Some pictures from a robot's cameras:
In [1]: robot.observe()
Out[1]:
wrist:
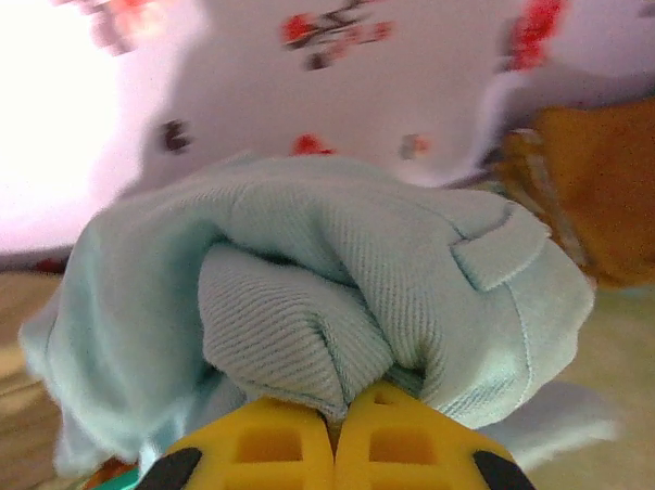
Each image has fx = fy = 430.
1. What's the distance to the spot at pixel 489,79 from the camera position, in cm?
55.3
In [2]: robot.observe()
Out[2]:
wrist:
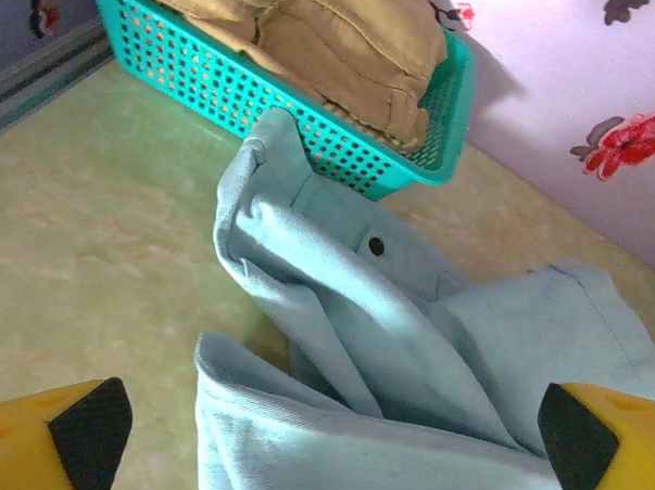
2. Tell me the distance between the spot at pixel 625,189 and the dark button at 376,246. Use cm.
41.7
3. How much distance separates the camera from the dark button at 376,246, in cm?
41.2
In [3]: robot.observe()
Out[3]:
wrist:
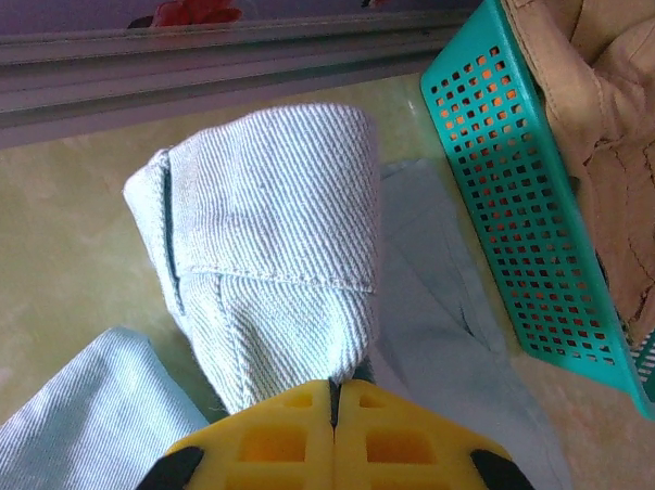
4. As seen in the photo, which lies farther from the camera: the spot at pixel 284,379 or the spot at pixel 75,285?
spot at pixel 75,285
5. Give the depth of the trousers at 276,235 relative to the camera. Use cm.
11.4
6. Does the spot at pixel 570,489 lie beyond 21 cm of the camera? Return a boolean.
true
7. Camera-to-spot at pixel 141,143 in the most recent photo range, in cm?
23.6
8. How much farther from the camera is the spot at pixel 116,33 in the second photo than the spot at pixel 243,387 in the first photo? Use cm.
28.0
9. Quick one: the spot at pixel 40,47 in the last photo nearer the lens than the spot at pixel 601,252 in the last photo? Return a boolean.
true
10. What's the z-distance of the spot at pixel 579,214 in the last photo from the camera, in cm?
28.8
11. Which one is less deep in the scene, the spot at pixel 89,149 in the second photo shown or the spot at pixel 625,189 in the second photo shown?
spot at pixel 89,149 in the second photo shown
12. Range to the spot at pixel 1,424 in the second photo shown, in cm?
7.0
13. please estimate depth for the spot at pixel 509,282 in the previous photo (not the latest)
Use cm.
33.6
